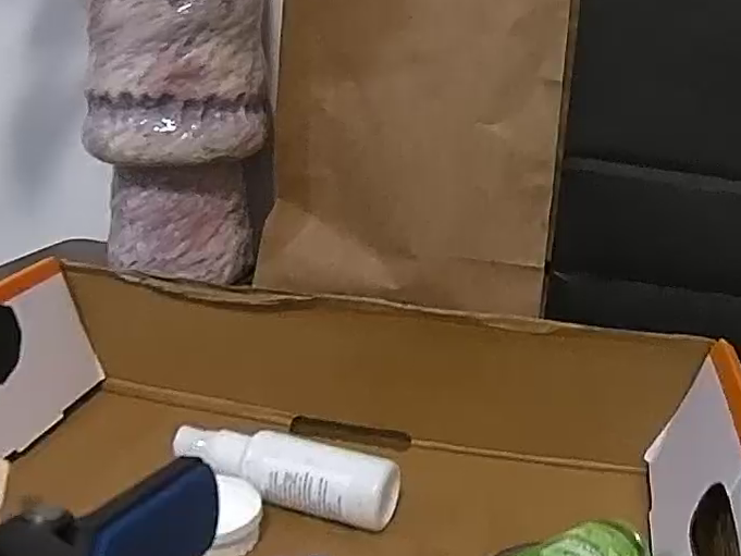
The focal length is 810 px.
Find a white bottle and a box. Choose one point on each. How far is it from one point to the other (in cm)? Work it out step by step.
White bottle: at (333, 483), depth ≈ 30.0 cm
Box: at (521, 429), depth ≈ 36.9 cm
Gap in the image plane ≈ 7.6 cm
Depth gap = 36.9 - 30.0 = 6.9 cm
Distance = √(gap in the image plane² + depth gap²) = √(7.6² + 6.9²) = 10.3 cm
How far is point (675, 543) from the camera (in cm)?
28.9
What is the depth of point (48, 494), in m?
0.303
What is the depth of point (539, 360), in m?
0.357
